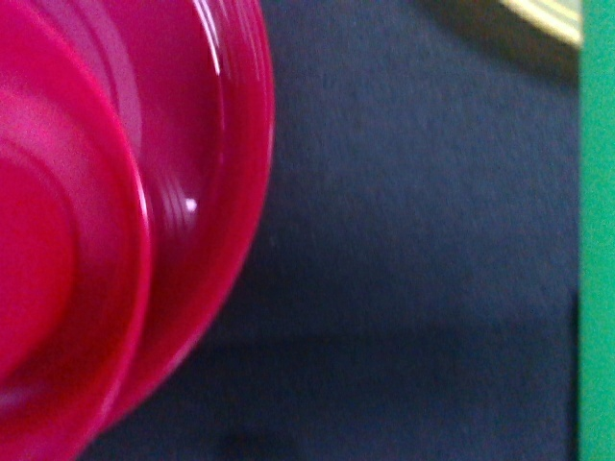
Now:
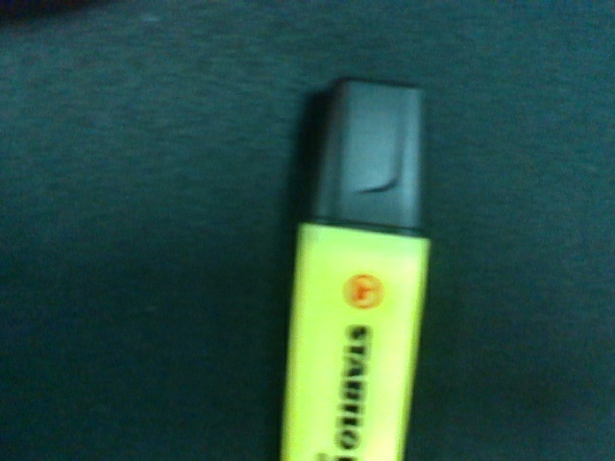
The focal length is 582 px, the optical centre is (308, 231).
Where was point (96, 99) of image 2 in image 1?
out of view
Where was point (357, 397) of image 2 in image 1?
out of view
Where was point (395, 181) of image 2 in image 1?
out of view
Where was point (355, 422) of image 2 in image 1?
out of view
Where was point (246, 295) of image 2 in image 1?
out of view
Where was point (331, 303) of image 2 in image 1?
out of view
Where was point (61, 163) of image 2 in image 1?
out of view
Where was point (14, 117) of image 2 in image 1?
out of view
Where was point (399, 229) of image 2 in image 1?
out of view
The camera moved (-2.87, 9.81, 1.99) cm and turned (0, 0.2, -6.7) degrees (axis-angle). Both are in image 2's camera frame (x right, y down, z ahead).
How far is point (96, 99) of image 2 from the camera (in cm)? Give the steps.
Same point in image 1: out of view, so can't triangulate
Depth ~ 13.6 cm
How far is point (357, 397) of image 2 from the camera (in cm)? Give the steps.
Same point in image 1: out of view, so can't triangulate
Depth ~ 12.2 cm
